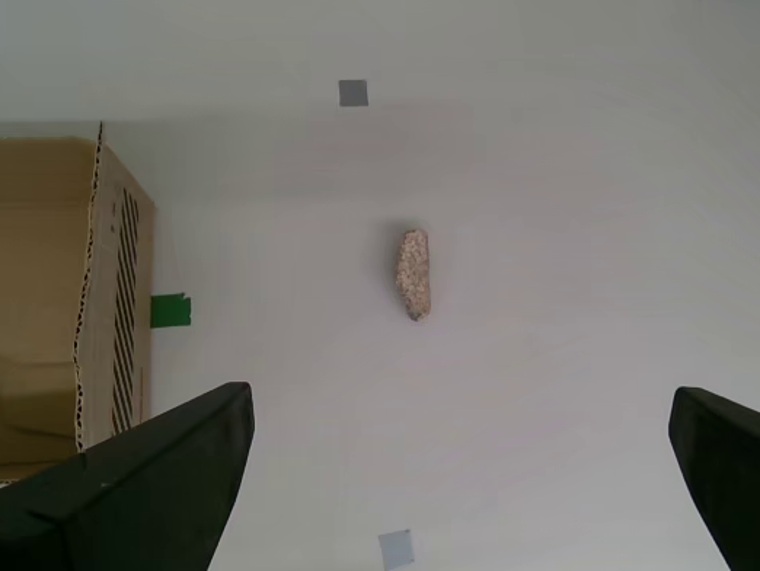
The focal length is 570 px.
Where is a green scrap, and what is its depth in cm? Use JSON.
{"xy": [169, 310], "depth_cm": 43.8}
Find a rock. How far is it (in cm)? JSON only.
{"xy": [412, 273], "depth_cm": 43.5}
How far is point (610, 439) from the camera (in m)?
0.456
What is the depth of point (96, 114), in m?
0.460
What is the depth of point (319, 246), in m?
0.460
